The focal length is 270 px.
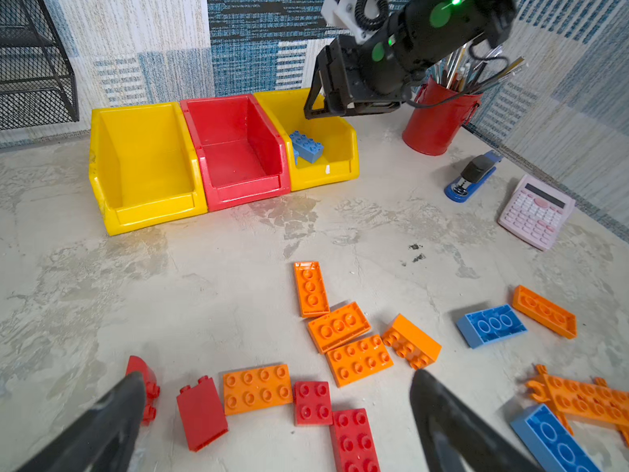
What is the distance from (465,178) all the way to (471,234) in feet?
0.28

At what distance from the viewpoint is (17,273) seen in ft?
0.87

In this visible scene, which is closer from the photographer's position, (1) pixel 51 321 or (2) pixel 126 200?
(1) pixel 51 321

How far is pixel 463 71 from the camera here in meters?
0.45

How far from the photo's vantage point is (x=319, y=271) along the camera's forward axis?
0.34 metres

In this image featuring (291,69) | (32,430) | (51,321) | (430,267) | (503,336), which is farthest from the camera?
(291,69)

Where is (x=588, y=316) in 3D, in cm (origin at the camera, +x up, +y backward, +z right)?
(-9.6, -40.9, 34.8)

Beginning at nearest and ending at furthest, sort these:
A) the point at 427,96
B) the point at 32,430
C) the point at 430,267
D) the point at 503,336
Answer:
the point at 32,430 < the point at 503,336 < the point at 430,267 < the point at 427,96

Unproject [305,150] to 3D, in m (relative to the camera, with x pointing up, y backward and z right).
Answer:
(0.139, -0.469, -0.019)

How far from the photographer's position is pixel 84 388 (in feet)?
0.74

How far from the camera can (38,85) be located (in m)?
0.34

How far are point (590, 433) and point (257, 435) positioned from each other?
0.33 m

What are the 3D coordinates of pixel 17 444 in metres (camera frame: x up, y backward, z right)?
(-0.161, -0.195, -0.243)

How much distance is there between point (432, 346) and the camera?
29.8cm

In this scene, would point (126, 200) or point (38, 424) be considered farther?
point (126, 200)

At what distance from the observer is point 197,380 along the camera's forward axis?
0.25 m

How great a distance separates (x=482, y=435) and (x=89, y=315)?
339 millimetres

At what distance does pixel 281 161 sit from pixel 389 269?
203 mm

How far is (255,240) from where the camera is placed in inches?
14.30

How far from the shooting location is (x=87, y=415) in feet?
0.21

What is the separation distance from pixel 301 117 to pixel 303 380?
16.35 inches

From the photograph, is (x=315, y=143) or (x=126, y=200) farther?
(x=315, y=143)

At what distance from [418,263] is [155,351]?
343 millimetres
